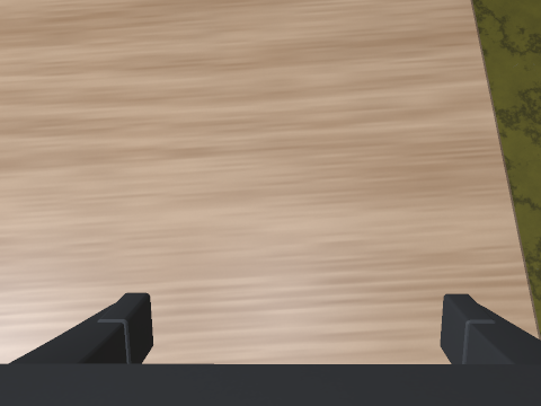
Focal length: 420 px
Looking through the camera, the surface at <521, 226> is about 36.8 in away.
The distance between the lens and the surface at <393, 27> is 8.2 in.
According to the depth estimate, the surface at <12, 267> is 7.6 in from the camera.
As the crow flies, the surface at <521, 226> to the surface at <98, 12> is 38.7 in.
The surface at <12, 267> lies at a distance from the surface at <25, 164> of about 1.9 in.
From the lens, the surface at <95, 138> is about 8.1 in away.
